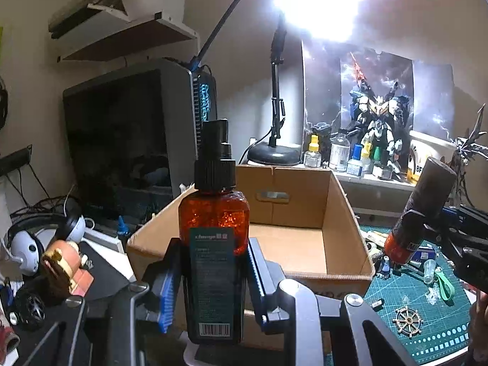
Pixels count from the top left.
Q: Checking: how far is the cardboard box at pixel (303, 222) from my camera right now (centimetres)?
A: 49.6 cm
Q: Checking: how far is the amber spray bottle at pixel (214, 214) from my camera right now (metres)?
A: 0.103 m
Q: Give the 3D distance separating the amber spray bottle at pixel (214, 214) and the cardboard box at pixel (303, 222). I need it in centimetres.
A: 45.2 cm
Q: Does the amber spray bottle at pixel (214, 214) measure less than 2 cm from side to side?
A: No
